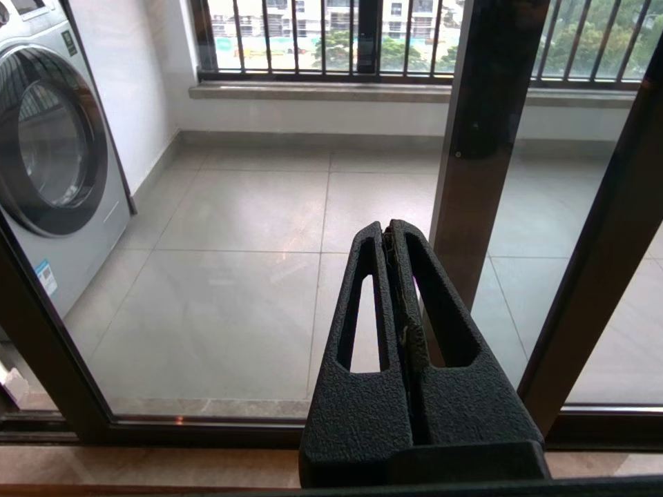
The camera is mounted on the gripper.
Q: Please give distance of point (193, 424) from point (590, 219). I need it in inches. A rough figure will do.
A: 34 inches.
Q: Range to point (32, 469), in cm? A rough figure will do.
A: 96 centimeters.
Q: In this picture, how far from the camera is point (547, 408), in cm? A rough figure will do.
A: 94 centimeters.
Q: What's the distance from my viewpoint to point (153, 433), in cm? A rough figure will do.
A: 100 centimeters.
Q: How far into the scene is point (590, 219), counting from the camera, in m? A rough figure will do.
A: 0.61 meters.
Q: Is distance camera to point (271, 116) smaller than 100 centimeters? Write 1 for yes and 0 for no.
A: 1
